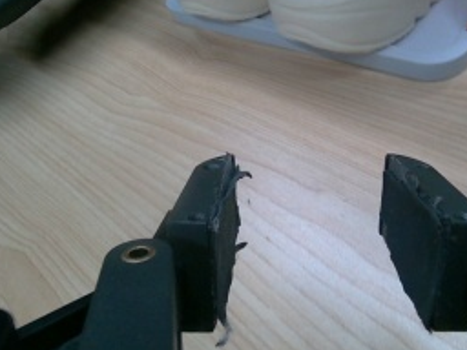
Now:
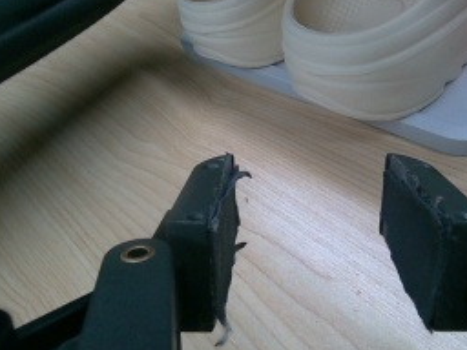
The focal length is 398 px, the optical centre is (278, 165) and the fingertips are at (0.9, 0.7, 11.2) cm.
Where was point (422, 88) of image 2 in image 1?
[394, 20]
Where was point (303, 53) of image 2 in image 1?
out of view
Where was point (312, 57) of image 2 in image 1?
out of view
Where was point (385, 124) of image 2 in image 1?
[363, 59]
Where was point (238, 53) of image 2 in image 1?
[223, 6]
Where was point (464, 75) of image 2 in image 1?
[432, 13]
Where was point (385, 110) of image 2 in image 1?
[362, 41]
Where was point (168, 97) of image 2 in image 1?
[157, 56]
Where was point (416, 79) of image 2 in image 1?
[389, 10]
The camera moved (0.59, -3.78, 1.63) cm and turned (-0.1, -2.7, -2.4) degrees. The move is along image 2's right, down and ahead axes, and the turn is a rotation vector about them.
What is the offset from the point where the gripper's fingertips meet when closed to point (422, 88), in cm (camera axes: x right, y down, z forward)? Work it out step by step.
Same point in image 1: (394, 20)
Lens distortion: small
Corrected for the turn = (394, 20) rotated by (0.1, 2.7, 2.4) degrees = (421, 22)
Disparity in y = 22 - 88 = -66 px
Pixels from centre = 22 - 165 = -143 px
Depth = (focal length · move down - pixels from centre · move ahead) / disparity = (398 · (-3.78) - (-143) · 1.63) / (-66) = (-1504.44 - (-233.09)) / (-66) = -1271.35 / (-66) = 19.3 cm
Right of the camera = (x - centre x) · depth / focal length = (422 - 278) · 19.3 / 398 = 7.0 cm
Down from the camera = (y - centre y) · depth / focal length = (88 - 165) · 19.3 / 398 = -3.7 cm
Offset = (right, down, depth) - fingertips = (7.0, -3.7, 19.3) - (0.9, 0.7, 11.2) = (6.1, -4.4, 8.1) cm
Between the fingers? no
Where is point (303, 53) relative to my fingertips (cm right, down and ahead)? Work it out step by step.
Same point in image 1: out of view, so can't triangulate
Depth ≈ 18.8 cm
Right of the camera = (x - centre x) · depth / focal length = (303 - 278) · 18.8 / 398 = 1.2 cm
Down from the camera = (y - centre y) · depth / focal length = (53 - 165) · 18.8 / 398 = -5.3 cm
Offset = (right, down, depth) - fingertips = (1.2, -5.3, 18.8) - (0.9, 0.7, 11.2) = (0.3, -6.0, 7.6) cm
Between the fingers? no
